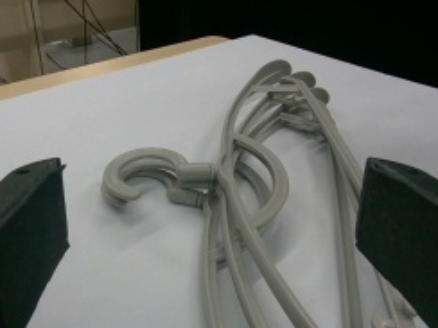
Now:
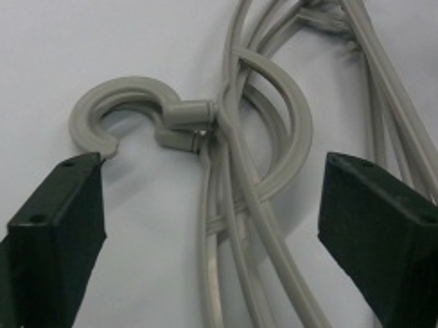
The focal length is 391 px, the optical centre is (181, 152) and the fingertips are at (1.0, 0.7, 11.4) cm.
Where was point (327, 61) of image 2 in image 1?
[302, 150]
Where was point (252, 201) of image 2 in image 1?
[245, 231]
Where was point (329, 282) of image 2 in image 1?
[310, 298]
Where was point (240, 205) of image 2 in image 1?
[235, 235]
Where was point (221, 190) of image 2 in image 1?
[219, 230]
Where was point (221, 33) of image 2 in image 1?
[219, 127]
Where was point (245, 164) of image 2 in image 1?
[238, 207]
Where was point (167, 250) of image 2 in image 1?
[176, 274]
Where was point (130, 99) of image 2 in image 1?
[147, 167]
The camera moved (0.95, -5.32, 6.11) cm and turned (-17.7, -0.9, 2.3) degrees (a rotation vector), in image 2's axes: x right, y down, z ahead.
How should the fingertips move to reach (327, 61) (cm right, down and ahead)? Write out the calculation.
In image 1: (302, 150)
Lens distortion: small
With the camera's turn undone = (302, 150) rotated by (17.7, 0.9, -2.3) degrees = (313, 19)
Parallax in y = 19 − 61 = -42 px
Pixels from centre = 19 − 152 = -133 px
Depth = (focal length × move down − pixels from centre × move ahead) ÷ parallax = (391 × (-5.32) − (-133) × 6.11) ÷ (-42) = (-2080.12 − (-812.63)) ÷ (-42) = -1267.49 ÷ (-42) = 30.2 cm
Right of the camera = (x − centre x) × depth ÷ focal length = (327 − 181) × 30.2 ÷ 391 = 11.3 cm
Down from the camera = (y − centre y) × depth ÷ focal length = (61 − 152) × 30.2 ÷ 391 = -7.0 cm
Offset = (right, down, depth) − fingertips = (11.3, -7.0, 30.2) − (1.0, 0.7, 11.4) = (10.3, -7.7, 18.8) cm
Between the fingers? no
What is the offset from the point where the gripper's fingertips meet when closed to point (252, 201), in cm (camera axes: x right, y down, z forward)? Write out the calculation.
In image 1: (245, 231)
Lens distortion: small
With the camera's turn undone = (245, 231) rotated by (17.7, 0.9, -2.3) degrees = (251, 106)
Parallax in y = 106 − 201 = -95 px
Pixels from centre = 106 − 152 = -46 px
Depth = (focal length × move down − pixels from centre × move ahead) ÷ parallax = (391 × (-5.32) − (-46) × 6.11) ÷ (-95) = (-2080.12 − (-281.06)) ÷ (-95) = -1799.06 ÷ (-95) = 18.9 cm
Right of the camera = (x − centre x) × depth ÷ focal length = (252 − 181) × 18.9 ÷ 391 = 3.4 cm
Down from the camera = (y − centre y) × depth ÷ focal length = (201 − 152) × 18.9 ÷ 391 = 2.4 cm
Offset = (right, down, depth) − fingertips = (3.4, 2.4, 18.9) − (1.0, 0.7, 11.4) = (2.4, 1.7, 7.5) cm
Between the fingers? no
